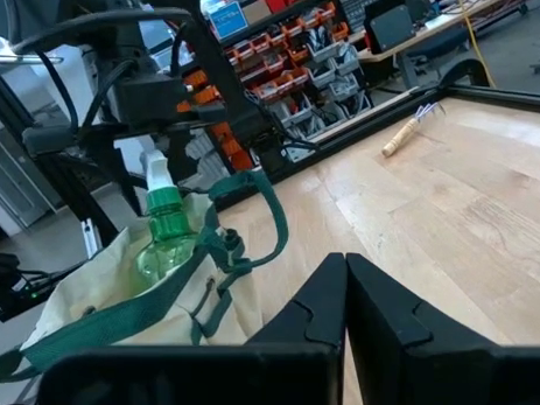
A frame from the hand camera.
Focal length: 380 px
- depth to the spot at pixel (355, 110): 100.6 inches.
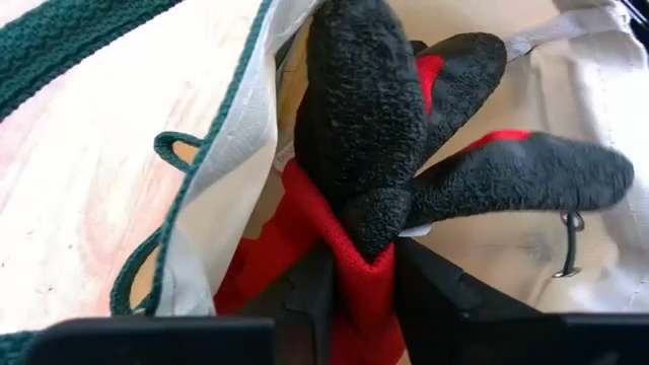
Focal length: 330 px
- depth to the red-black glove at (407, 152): 3.3 inches.
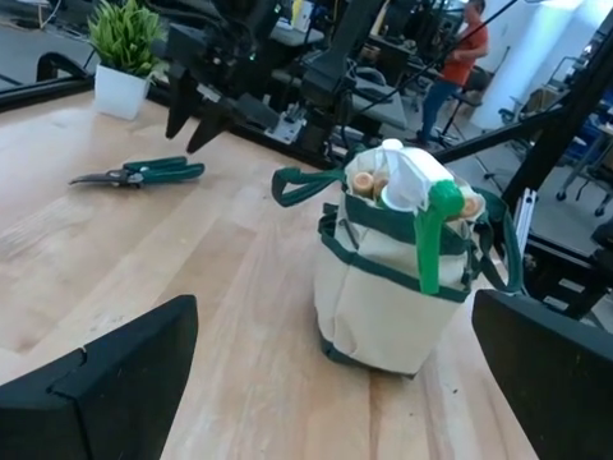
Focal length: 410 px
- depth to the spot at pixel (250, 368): 12.4 inches.
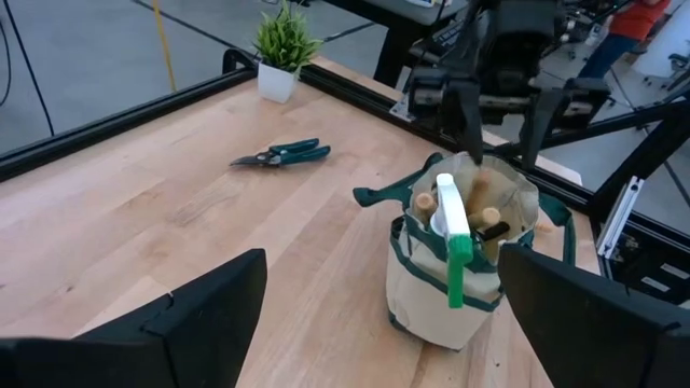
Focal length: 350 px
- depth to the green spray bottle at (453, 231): 9.3 inches.
